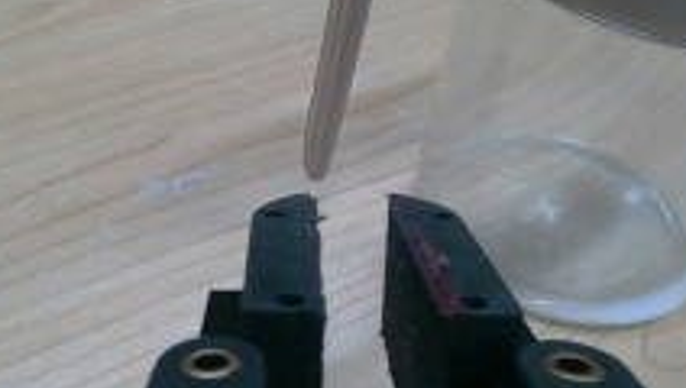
Measured from the camera, the point at <396, 11> is eleven inches away.
Between the point at <101, 269> and the point at <493, 376>, the one lying at greater depth is the point at <101, 269>.
Measured in 3D, the distance from the point at <137, 11> to the point at <493, 376> is nine inches.
Measured from the camera, the farther of the point at <538, 237> and the point at <14, 163> is the point at <14, 163>.
Along the camera's viewing axis, the point at <250, 350> is three inches out.
The vector from the point at <14, 163> to the point at <101, 269> has a length of two inches.
By my estimate, the point at <137, 11> is ten inches from the camera.
